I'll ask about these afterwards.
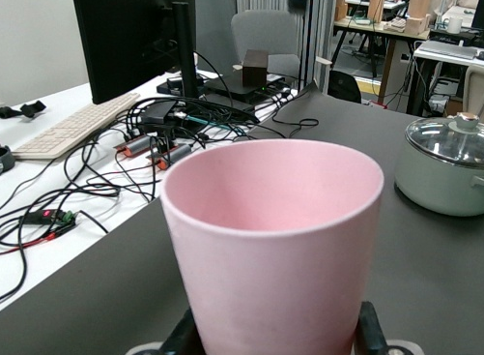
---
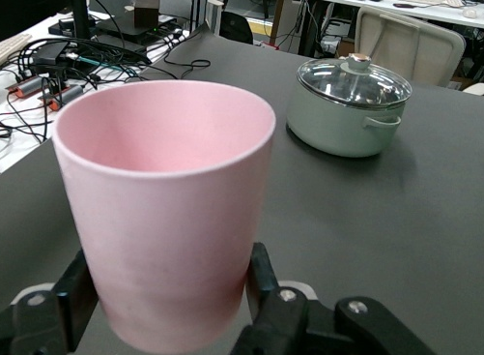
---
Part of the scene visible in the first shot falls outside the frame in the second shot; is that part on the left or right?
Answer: left
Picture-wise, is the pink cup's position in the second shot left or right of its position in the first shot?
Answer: left
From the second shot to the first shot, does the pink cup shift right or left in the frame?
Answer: right
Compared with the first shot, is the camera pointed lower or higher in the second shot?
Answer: lower
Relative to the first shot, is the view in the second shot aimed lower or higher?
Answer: lower
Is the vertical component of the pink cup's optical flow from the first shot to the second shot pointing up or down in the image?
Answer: up
